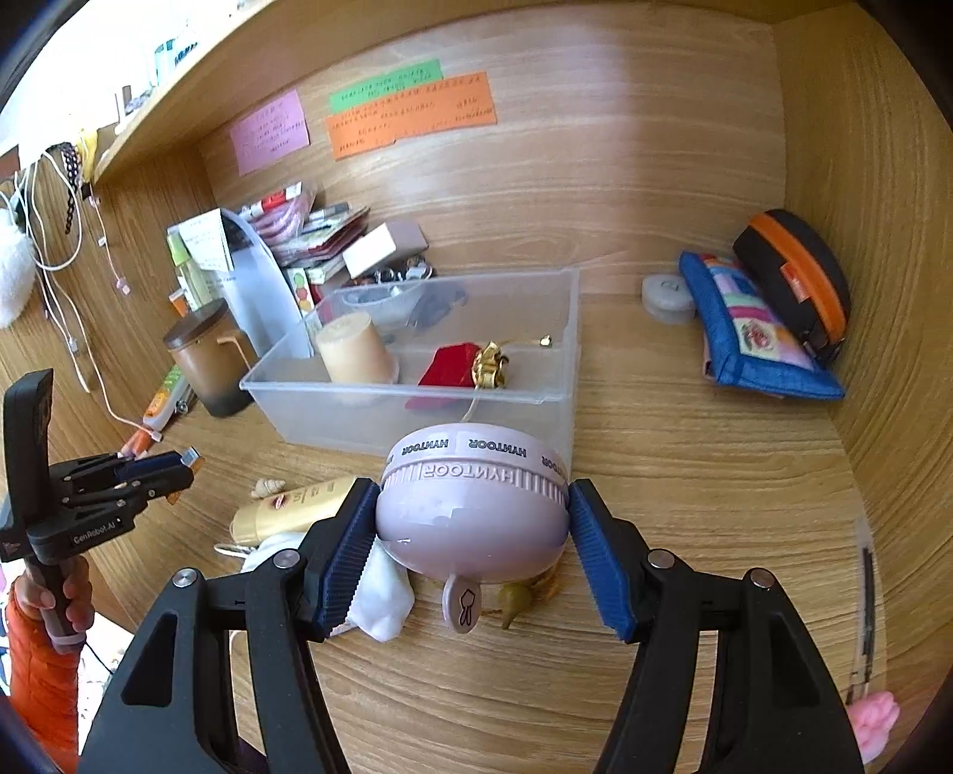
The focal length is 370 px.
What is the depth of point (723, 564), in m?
0.158
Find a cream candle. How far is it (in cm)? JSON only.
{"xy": [355, 352], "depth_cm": 29.5}
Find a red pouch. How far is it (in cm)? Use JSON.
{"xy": [447, 373], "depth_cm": 31.0}
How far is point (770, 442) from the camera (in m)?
0.207
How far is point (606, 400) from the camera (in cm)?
27.7
